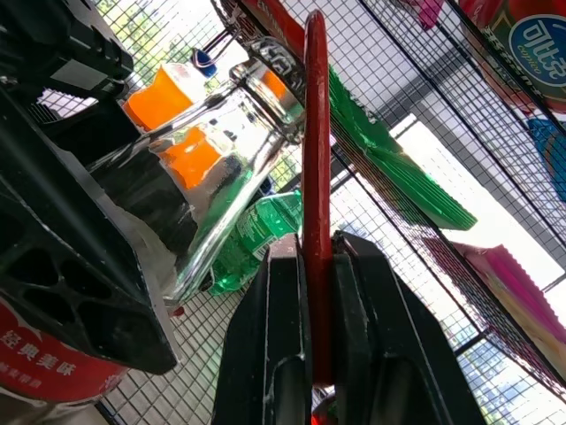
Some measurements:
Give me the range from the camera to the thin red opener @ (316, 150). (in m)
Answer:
Approx. 0.083m
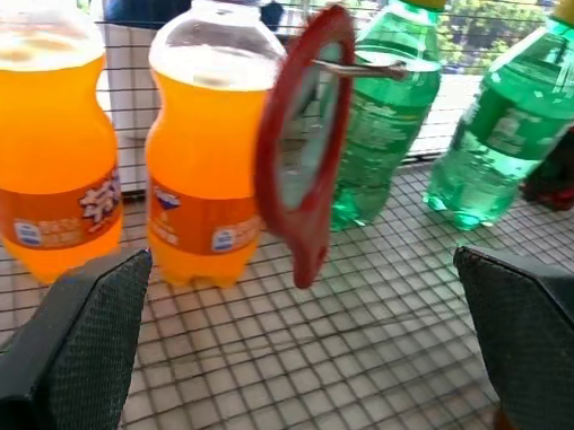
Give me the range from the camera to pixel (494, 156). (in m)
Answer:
Approx. 0.307m
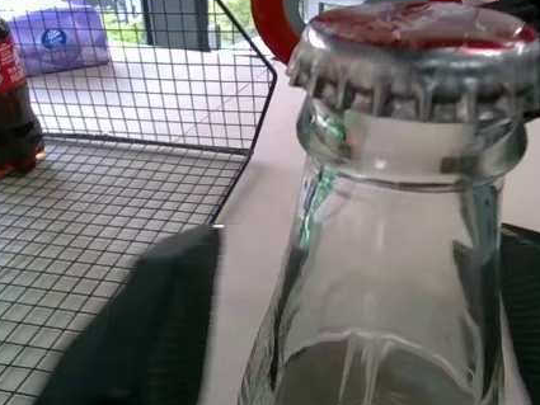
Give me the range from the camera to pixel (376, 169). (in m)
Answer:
Approx. 0.072m
